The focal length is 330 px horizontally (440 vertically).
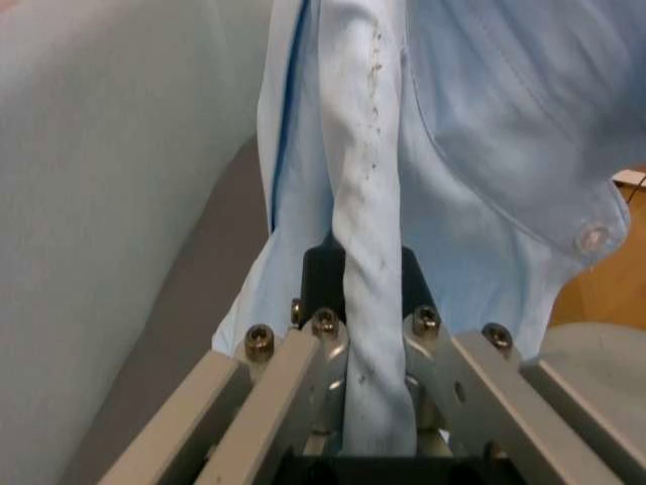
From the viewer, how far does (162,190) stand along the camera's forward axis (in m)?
0.643

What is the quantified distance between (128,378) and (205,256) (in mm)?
223

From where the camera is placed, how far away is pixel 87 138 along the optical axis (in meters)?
0.489

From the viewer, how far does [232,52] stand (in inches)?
30.00

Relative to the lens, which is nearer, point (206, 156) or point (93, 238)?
point (93, 238)

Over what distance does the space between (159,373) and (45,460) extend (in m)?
0.168

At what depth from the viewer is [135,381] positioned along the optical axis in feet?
1.887

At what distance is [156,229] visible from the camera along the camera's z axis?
2.111 feet

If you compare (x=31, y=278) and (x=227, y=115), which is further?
(x=227, y=115)

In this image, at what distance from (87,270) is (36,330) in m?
0.089

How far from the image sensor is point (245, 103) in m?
0.837

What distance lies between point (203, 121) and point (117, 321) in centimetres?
36.1

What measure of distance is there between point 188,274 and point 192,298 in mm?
50

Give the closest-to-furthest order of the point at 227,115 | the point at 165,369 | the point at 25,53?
1. the point at 25,53
2. the point at 165,369
3. the point at 227,115

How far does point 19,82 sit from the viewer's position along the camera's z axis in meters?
0.413

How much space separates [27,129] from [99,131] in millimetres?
95

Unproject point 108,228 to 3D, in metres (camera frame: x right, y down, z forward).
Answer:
(-0.351, -0.019, 0.541)

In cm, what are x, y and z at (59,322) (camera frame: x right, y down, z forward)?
(-38.6, 8.7, 48.0)

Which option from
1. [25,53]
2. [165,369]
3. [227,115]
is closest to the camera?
[25,53]

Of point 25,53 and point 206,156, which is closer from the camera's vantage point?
point 25,53

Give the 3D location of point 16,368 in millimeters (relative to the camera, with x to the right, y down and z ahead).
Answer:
(-403, 124, 432)

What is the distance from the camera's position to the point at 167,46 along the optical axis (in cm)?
61.5

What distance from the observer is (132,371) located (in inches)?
23.11
